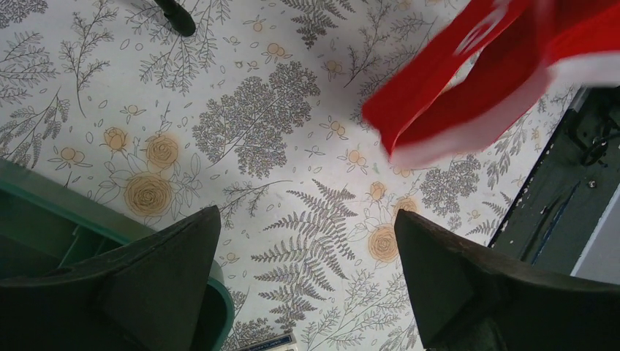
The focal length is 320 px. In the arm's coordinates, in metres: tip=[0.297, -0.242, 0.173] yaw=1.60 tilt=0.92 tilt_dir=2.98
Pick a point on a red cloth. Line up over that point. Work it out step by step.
Red cloth: pixel (547, 39)
Going straight down, the gripper lands at: (270, 202)
Error right in the picture ≈ 0.125 m
Error up in the picture ≈ 0.092 m
Picture right, in the arm's axes = (cos(yaw), sin(yaw)) = (cos(1.60), sin(1.60)) = (-0.029, 1.000)
Picture up, in the arm's axes = (-sin(yaw), cos(yaw)) = (-1.000, -0.029)
Move = error right × picture right + error up × picture up = 0.125 × (-0.029, 1.000) + 0.092 × (-1.000, -0.029) = (-0.096, 0.122) m
Target = tip + move = (0.297, -0.242) + (-0.096, 0.122) = (0.201, -0.120) m
Distance to move = √((-0.096)² + 0.122²) = 0.155 m
Lined up before moving (within 0.02 m)? 0.155 ≥ 0.02, so no
